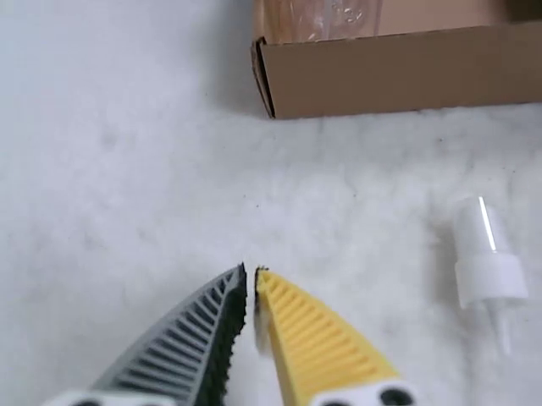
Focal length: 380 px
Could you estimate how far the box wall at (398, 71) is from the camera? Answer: 163 millimetres
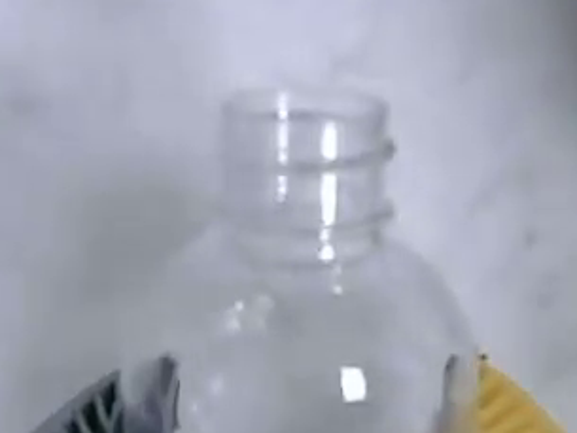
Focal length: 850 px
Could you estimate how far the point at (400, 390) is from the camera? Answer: 134 millimetres
